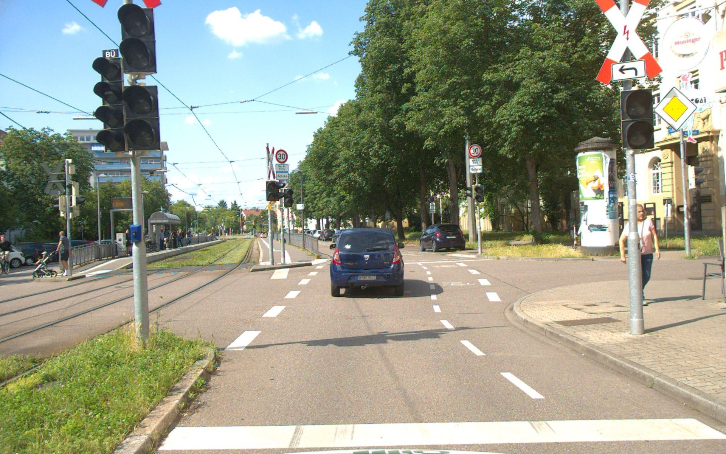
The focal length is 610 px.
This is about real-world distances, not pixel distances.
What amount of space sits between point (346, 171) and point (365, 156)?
1098 centimetres

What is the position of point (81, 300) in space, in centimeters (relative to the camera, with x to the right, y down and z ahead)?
(-684, 176, 1454)

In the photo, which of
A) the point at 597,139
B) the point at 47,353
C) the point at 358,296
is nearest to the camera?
the point at 47,353

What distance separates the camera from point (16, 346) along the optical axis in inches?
341

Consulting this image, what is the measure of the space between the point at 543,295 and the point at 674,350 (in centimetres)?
585

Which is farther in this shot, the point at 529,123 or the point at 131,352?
the point at 529,123

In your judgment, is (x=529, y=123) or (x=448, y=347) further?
(x=529, y=123)

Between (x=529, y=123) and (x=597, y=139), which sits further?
(x=529, y=123)

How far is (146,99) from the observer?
7305 mm

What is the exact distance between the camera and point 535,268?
775 inches

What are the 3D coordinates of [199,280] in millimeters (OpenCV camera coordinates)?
(-5489, 1762, 19820)

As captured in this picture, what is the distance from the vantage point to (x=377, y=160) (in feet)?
154

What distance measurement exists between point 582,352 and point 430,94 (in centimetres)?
2400

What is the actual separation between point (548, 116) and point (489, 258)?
6538 millimetres

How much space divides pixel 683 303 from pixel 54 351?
32.3ft

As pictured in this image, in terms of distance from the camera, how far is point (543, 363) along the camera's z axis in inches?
281

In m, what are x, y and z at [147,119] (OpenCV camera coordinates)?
(-2.65, -1.18, 7.30)

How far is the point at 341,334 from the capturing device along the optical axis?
9.16 meters

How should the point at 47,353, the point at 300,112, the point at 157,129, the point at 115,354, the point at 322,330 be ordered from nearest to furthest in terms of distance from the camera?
the point at 115,354 → the point at 157,129 → the point at 47,353 → the point at 322,330 → the point at 300,112

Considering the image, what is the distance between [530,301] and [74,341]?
8.13 metres

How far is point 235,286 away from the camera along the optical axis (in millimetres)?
16813

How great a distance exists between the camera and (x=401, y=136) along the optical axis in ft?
122

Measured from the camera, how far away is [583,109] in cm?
2788
